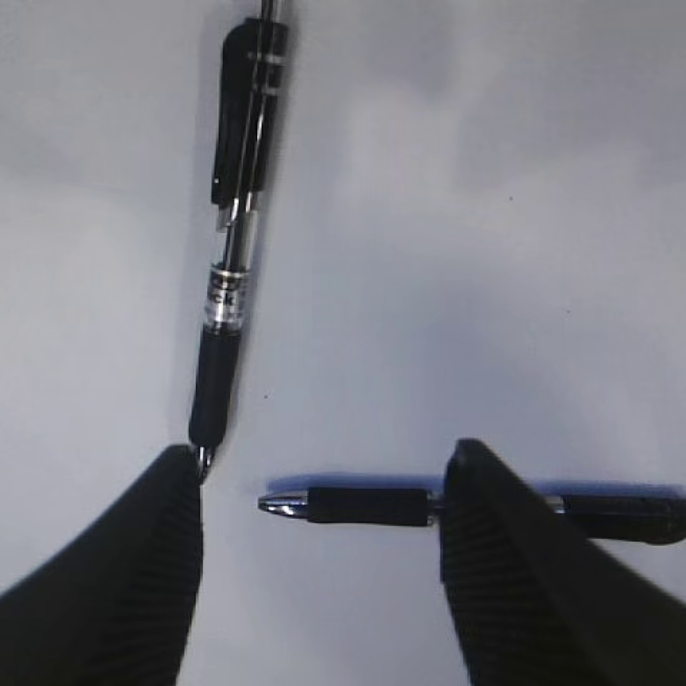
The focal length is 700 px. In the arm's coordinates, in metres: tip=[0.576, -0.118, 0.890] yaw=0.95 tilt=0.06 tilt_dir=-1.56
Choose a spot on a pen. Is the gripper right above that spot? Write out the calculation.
Pen: pixel (255, 46)
Where the gripper would land: (325, 262)
Offset right in the picture ≈ -0.018 m
Offset up in the picture ≈ 0.058 m
Picture right, in the arm's axes = (cos(yaw), sin(yaw)) = (cos(0.95), sin(0.95)) = (0.582, 0.813)
Picture up, in the arm's axes = (-sin(yaw), cos(yaw)) = (-0.813, 0.582)
Move = offset right × picture right + offset up × picture up = -0.018 × (0.582, 0.813) + 0.058 × (-0.813, 0.582) = (-0.058, 0.019) m
Target = tip + move = (0.576, -0.118) + (-0.058, 0.019) = (0.518, -0.099) m
Length of the move = √((-0.058)² + 0.019²) = 0.061 m
Lined up (within 0.02 m)? 0.061 ≥ 0.02, so no
